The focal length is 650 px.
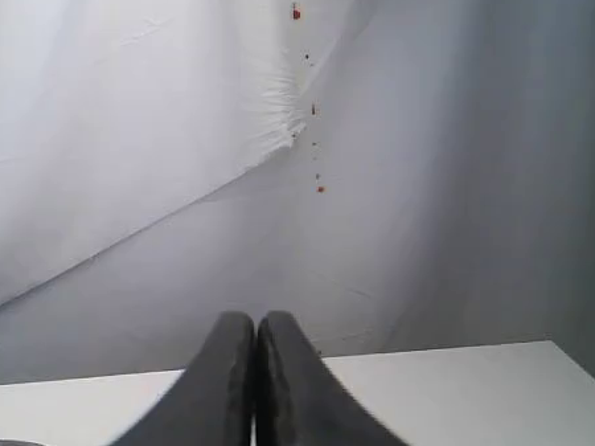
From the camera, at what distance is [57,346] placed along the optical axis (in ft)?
3.17

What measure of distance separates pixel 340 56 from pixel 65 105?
387 millimetres

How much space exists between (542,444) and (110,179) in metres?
0.63

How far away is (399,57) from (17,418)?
65.6 cm

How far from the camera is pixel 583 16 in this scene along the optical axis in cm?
91.4

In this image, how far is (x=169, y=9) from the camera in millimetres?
867

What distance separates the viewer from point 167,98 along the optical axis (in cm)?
89.4

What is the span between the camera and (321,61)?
90.3cm

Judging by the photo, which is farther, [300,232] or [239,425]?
[300,232]

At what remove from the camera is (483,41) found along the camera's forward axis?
3.004 ft

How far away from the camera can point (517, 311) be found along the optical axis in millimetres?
1011

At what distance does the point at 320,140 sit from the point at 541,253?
36.5 cm

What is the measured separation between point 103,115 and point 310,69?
29.4 centimetres

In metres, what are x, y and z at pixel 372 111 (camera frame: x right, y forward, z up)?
(0.104, 0.925, 0.156)

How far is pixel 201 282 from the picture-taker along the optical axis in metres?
0.96

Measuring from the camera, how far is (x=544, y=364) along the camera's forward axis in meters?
0.71

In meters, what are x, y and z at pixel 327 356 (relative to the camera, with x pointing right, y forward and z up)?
(0.045, 1.006, -0.204)

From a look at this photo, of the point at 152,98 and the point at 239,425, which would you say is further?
the point at 152,98

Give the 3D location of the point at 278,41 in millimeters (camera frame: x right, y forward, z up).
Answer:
(-26, 891, 249)

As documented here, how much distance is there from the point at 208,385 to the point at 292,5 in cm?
85.5
